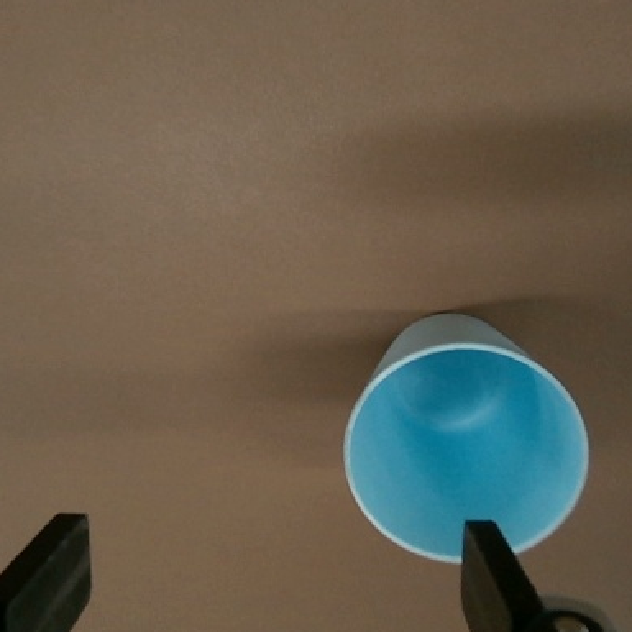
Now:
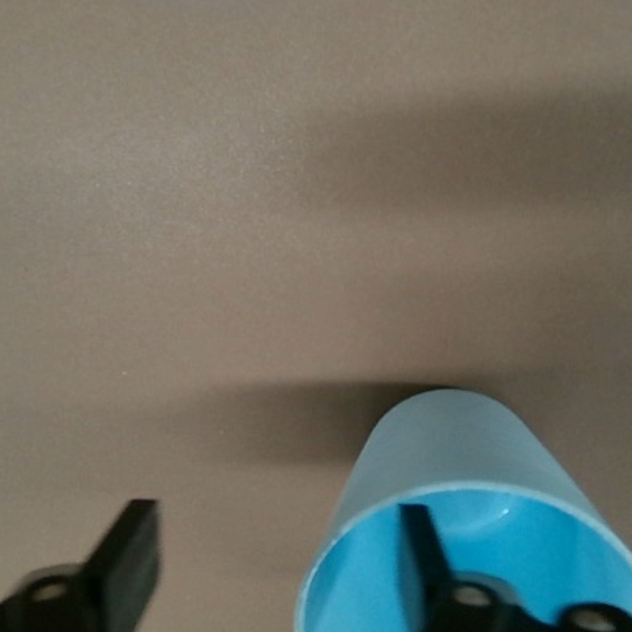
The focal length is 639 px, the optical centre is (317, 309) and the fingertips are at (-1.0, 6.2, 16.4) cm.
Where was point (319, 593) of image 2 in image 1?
[351, 442]
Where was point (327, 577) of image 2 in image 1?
[360, 431]
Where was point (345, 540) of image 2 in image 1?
[369, 404]
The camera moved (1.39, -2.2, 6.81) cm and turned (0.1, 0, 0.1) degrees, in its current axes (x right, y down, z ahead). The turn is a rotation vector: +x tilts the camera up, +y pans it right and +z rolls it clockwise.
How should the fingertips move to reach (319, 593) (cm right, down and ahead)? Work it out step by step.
Same point in image 1: (351, 442)
Lens distortion: small
With the camera's turn undone = (351, 442) rotated by (-0.1, 0, -0.1) degrees = (351, 443)
Disparity in y = 443 − 593 = -150 px
Pixels from centre = 443 − 309 = 134 px
Depth = (focal length × move down − pixels from centre × move ahead) ÷ disparity = (639 × (-2.2) − 134 × 6.81) ÷ (-150) = (-1405.8 − 912.54) ÷ (-150) = -2318.34 ÷ (-150) = 15.5 cm
Right of the camera = (x − centre x) × depth ÷ focal length = (319 − 317) × 15.5 ÷ 639 = 0.0 cm
Down from the camera = (y − centre y) × depth ÷ focal length = (593 − 309) × 15.5 ÷ 639 = 6.9 cm
From the fingertips = (right, down, depth) − fingertips = (0.0, 6.9, 15.5) − (-1.0, 6.2, 16.4) = (1.0, 0.7, -0.9) cm
Would the fingertips close on that exact spot? yes
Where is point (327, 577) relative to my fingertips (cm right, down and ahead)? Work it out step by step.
Same point in image 1: (360, 431)
Lens distortion: small
With the camera's turn undone = (360, 431) rotated by (-0.1, 0, -0.1) degrees = (360, 432)
Disparity in y = 432 − 577 = -145 px
Pixels from centre = 432 − 309 = 123 px
Depth = (focal length × move down − pixels from centre × move ahead) ÷ disparity = (639 × (-2.2) − 123 × 6.81) ÷ (-145) = (-1405.8 − 837.63) ÷ (-145) = -2243.43 ÷ (-145) = 15.5 cm
Right of the camera = (x − centre x) × depth ÷ focal length = (327 − 317) × 15.5 ÷ 639 = 0.2 cm
Down from the camera = (y − centre y) × depth ÷ focal length = (577 − 309) × 15.5 ÷ 639 = 6.5 cm
From the fingertips = (right, down, depth) − fingertips = (0.2, 6.5, 15.5) − (-1.0, 6.2, 16.4) = (1.2, 0.3, -0.9) cm
Would the fingertips close on that exact spot? yes
